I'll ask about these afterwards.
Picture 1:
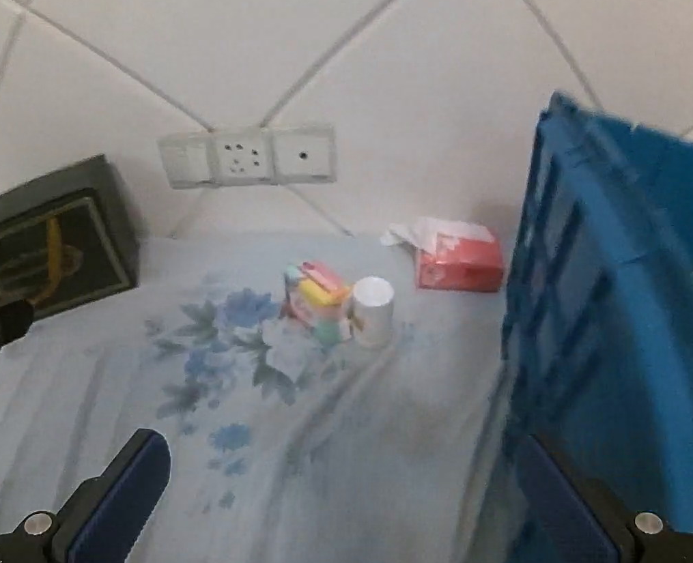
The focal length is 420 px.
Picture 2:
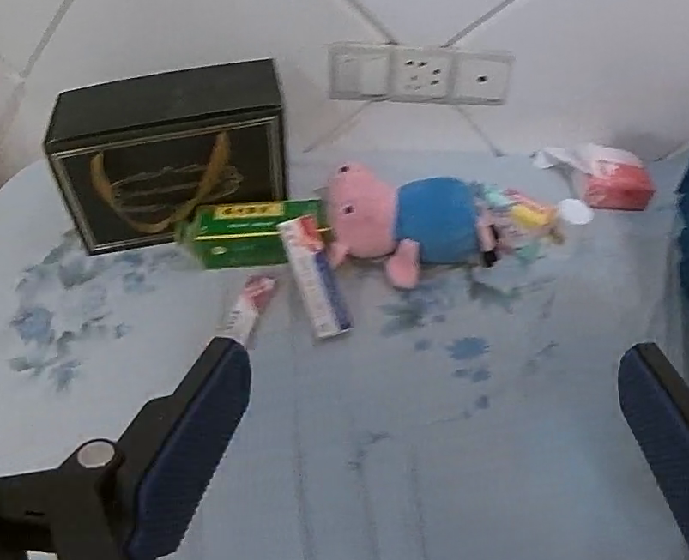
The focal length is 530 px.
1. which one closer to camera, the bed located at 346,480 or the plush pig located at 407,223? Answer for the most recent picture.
the bed
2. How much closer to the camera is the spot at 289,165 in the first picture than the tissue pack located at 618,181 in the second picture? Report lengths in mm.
104 millimeters
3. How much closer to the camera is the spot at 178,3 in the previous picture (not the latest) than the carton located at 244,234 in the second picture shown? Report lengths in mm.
187 millimeters
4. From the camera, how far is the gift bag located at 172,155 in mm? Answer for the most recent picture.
551 millimeters
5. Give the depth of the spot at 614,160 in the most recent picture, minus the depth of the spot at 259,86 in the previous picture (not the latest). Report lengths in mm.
197 millimeters
